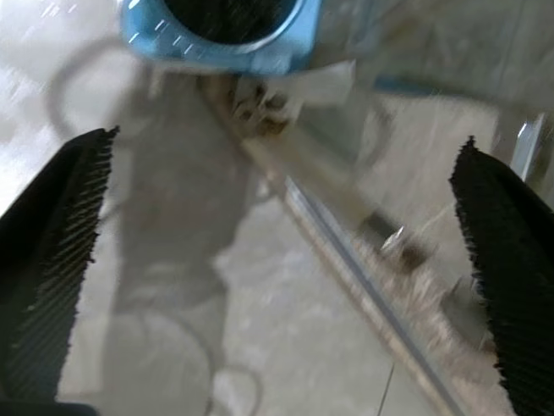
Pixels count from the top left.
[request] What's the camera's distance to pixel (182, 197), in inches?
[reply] 19.6 inches
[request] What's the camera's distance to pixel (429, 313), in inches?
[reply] 24.1 inches
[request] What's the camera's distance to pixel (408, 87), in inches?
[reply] 20.4 inches
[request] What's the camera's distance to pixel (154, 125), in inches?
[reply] 18.3 inches
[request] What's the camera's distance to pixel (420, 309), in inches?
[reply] 24.0 inches
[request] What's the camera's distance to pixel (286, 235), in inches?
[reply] 21.2 inches
